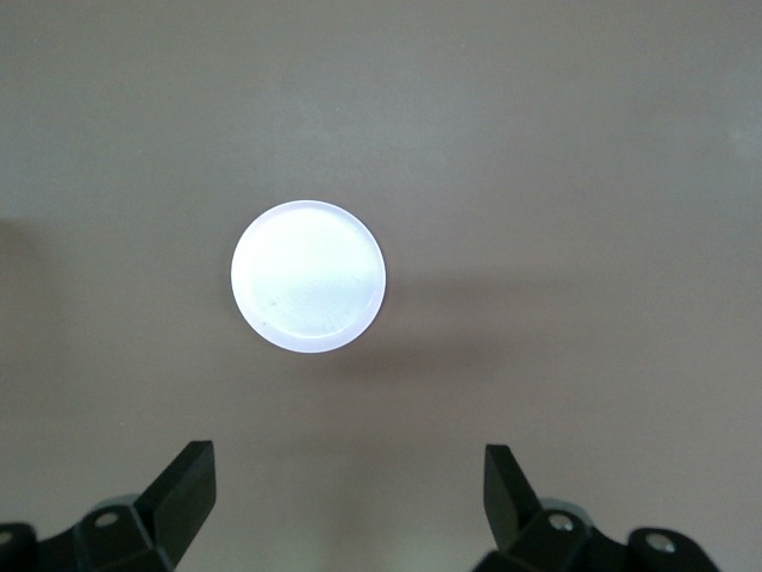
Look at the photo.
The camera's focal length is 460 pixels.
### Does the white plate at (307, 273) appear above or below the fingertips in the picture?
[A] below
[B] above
[B]

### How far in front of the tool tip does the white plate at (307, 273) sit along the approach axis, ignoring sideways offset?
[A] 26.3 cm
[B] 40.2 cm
[B]

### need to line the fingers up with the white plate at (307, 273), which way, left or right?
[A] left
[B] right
[A]

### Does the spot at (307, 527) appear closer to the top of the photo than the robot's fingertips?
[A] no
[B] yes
[A]

